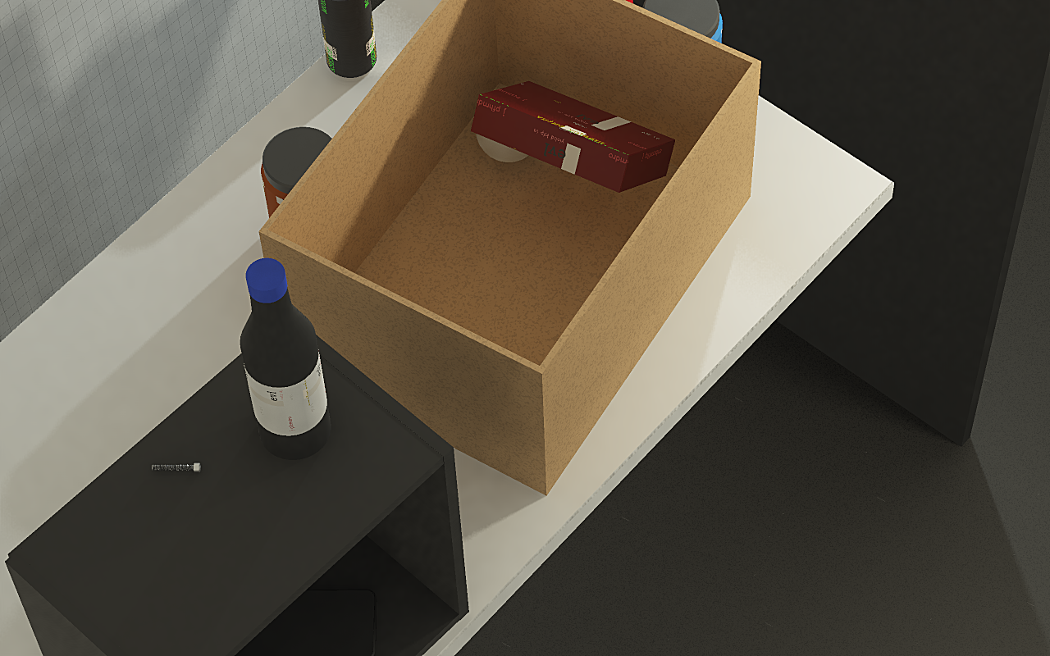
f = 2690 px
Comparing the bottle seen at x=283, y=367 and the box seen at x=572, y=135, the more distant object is the box.
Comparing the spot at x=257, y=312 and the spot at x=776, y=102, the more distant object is the spot at x=776, y=102.
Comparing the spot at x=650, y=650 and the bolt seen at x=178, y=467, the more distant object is the spot at x=650, y=650.
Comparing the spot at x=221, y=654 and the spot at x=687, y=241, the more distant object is the spot at x=687, y=241.
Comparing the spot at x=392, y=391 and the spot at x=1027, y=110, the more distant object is the spot at x=1027, y=110.
